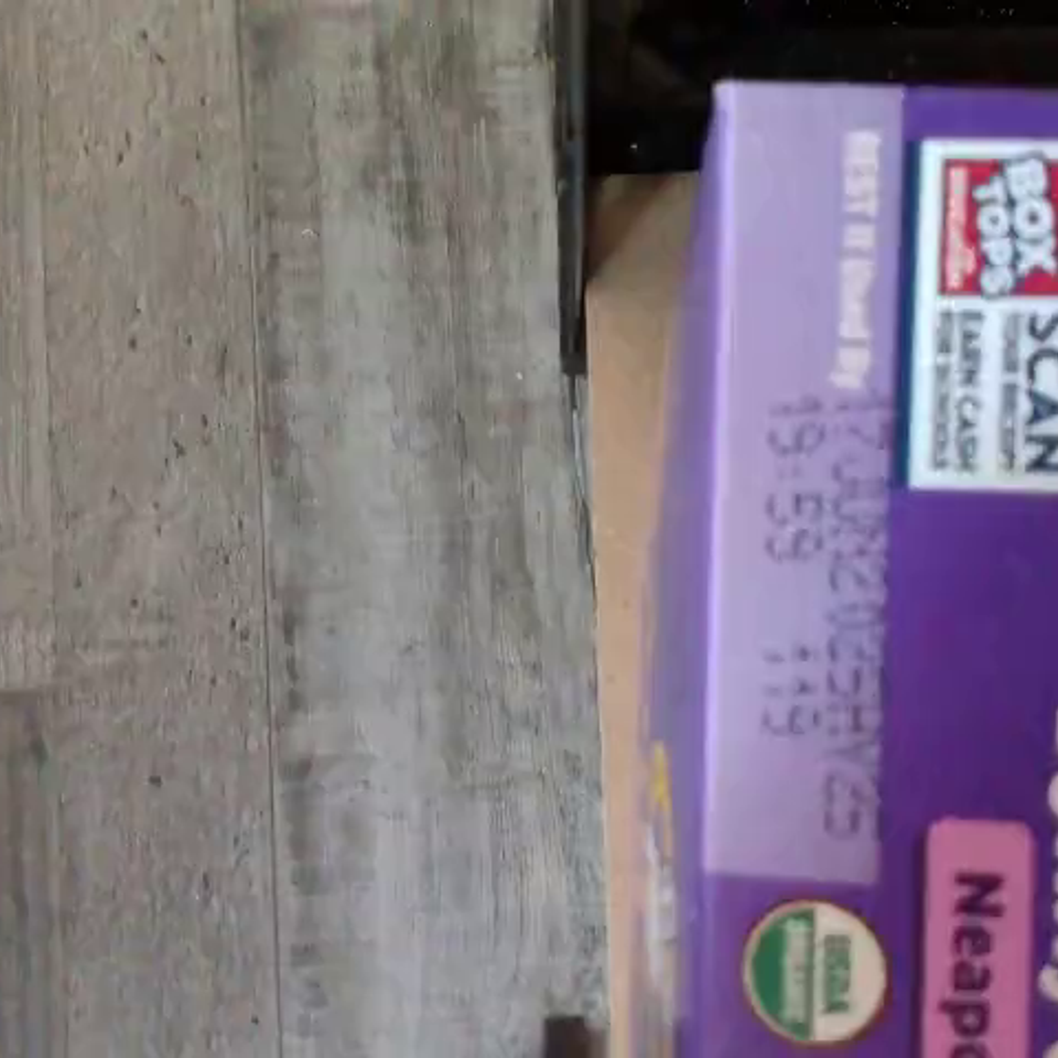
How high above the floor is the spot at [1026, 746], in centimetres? Measured up from the floor, the spot at [1026, 746] is at 27.5 cm.
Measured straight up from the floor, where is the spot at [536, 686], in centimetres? Relative to the floor, the height of the spot at [536, 686] is 0.0 cm.
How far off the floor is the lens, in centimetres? The camera is 36.7 cm above the floor.
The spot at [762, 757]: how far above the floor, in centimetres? Relative to the floor, the height of the spot at [762, 757] is 27.3 cm.
